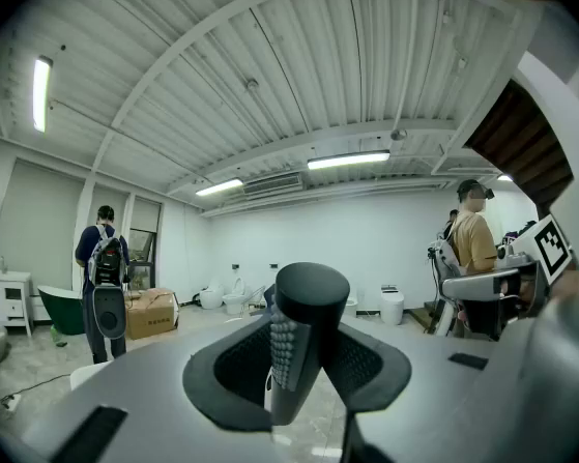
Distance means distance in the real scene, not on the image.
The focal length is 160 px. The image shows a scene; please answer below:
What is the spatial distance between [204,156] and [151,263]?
2.812m

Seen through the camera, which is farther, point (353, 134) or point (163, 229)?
point (163, 229)

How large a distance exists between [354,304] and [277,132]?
9.691ft

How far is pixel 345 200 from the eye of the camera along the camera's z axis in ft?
10.963

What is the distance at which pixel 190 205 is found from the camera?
155.83 inches

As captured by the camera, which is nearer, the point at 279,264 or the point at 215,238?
the point at 279,264

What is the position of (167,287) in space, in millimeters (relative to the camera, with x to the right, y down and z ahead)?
(-2934, 1299, 3058)

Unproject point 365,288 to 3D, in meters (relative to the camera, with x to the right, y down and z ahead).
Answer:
(1.544, 1.159, 2.859)

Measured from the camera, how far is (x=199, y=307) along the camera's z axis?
3.417m

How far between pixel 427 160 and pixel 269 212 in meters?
3.575

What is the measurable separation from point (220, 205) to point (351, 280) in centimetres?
380.9

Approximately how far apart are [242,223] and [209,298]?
2112mm

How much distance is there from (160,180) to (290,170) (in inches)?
112.48

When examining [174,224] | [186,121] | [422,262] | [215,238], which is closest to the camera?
[186,121]

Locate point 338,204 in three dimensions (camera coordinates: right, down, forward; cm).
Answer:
(108.7, -61.1, 338.0)

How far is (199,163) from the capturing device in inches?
98.68

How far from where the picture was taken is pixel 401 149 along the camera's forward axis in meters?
2.105

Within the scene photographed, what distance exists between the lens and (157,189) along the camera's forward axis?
287.4 centimetres

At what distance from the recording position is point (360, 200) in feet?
10.569

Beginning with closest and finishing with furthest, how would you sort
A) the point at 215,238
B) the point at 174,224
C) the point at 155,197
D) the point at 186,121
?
the point at 186,121
the point at 155,197
the point at 174,224
the point at 215,238

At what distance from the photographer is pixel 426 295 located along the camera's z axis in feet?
7.798

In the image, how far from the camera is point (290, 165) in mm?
2750

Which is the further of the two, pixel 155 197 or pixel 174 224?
pixel 174 224
